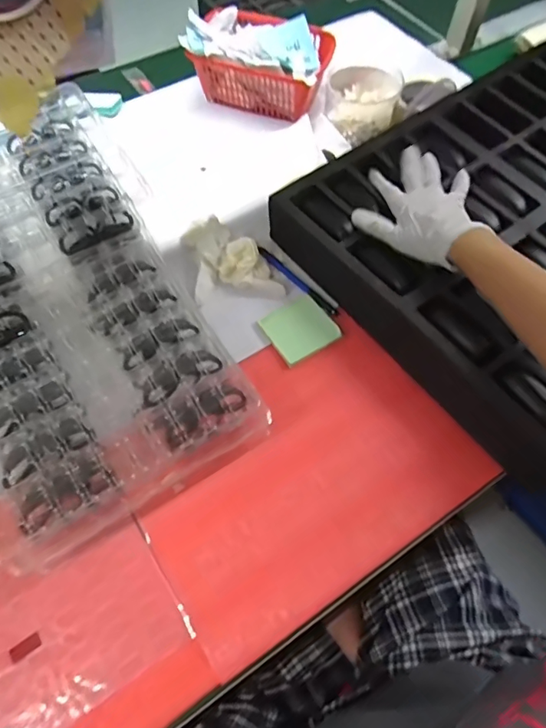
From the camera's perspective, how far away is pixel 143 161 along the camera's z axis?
745 mm

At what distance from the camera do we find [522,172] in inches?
24.64

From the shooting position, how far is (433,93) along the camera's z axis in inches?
29.04

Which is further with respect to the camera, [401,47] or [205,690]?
[401,47]

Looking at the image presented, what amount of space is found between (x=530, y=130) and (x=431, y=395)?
43.7cm

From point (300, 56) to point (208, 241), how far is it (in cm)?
36.8

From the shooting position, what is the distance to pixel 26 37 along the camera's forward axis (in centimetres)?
24.4

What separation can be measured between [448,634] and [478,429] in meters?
0.240

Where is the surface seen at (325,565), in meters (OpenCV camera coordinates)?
(0.050, 0.191, 0.458)

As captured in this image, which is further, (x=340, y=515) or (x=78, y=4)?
(x=340, y=515)

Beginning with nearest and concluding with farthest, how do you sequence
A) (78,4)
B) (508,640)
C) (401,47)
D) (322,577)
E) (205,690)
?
(78,4)
(205,690)
(322,577)
(508,640)
(401,47)

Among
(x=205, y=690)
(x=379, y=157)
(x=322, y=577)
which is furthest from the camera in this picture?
(x=379, y=157)

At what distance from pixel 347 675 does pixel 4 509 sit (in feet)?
1.523

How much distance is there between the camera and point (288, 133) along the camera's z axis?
78.2cm

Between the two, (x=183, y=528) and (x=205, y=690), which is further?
(x=183, y=528)

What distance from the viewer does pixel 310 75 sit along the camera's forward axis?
0.746 meters

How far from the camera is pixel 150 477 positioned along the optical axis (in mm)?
434

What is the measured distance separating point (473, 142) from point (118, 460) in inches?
23.86

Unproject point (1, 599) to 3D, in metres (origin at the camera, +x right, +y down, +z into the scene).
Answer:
(-0.249, 0.217, 0.443)

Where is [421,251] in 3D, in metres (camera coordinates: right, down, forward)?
(0.162, -0.123, 0.527)

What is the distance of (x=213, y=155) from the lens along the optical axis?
0.759 meters

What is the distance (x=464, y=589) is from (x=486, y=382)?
0.275 meters

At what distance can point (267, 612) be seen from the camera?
43.5 cm
